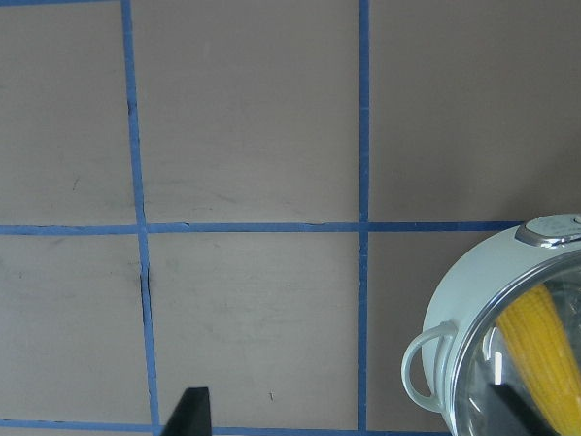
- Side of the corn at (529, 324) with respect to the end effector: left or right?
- Right
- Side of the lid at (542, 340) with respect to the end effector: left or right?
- Right
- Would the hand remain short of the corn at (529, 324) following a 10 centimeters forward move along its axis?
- Yes
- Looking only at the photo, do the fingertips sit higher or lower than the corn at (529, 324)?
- Lower
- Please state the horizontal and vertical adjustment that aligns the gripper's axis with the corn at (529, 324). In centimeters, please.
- Right by 17.4 centimeters, then down by 4.1 centimeters
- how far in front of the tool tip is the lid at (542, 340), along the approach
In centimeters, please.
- 21.4 centimeters
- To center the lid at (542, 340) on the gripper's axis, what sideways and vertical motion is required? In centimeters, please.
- Right by 18.5 centimeters, then down by 5.5 centimeters
